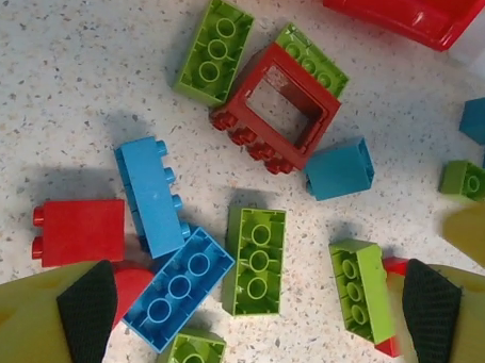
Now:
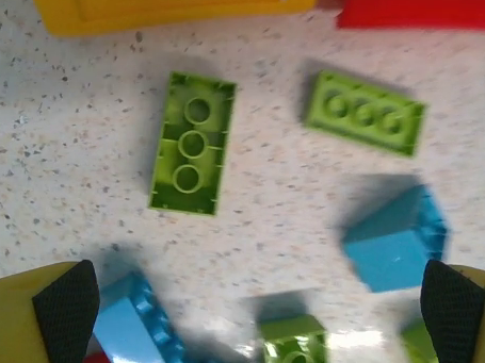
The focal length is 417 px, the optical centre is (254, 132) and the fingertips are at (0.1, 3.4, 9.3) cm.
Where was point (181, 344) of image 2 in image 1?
[179, 201]
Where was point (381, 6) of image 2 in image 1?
out of view
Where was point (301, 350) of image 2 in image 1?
[265, 223]
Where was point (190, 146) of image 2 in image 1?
[215, 50]
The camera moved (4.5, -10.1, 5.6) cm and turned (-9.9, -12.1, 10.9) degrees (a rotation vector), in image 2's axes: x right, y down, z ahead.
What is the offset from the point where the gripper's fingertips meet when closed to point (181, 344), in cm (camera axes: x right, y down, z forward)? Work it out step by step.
Same point in image 1: (179, 201)
Lens distortion: small
Without the rotation = (179, 201) rotated by (9.9, 12.1, -10.9) degrees = (275, 132)
Disparity in y = 132 − 344 = -212 px
Pixels from centre = 132 − 132 = 0 px
Depth = (focal length × move down − pixels from centre × move ahead) ÷ disparity = (417 × (-10.1) − 0 × 5.6) ÷ (-212) = (-4211.7 − 0) ÷ (-212) = -4211.7 ÷ (-212) = 19.9 cm
Right of the camera = (x − centre x) × depth ÷ focal length = (181 − 254) × 19.9 ÷ 417 = -3.5 cm
Down from the camera = (y − centre y) × depth ÷ focal length = (344 − 132) × 19.9 ÷ 417 = 10.1 cm
From the fingertips = (right, down, depth) − fingertips = (-3.5, 10.1, 19.9) − (0.1, 3.4, 9.3) = (-3.6, 6.7, 10.6) cm
Would closing now pinch that exact spot? no
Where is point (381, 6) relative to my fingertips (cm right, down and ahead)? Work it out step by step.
Same point in image 1: out of view, so can't triangulate
Estimated depth ≈ 19.7 cm
Right of the camera = (x − centre x) × depth ÷ focal length = (381 − 254) × 19.7 ÷ 417 = 6.0 cm
Down from the camera = (y − centre y) × depth ÷ focal length = (6 − 132) × 19.7 ÷ 417 = -6.0 cm
From the fingertips = (right, down, depth) − fingertips = (6.0, -6.0, 19.7) − (0.1, 3.4, 9.3) = (5.9, -9.4, 10.4) cm
Would closing now pinch that exact spot? no
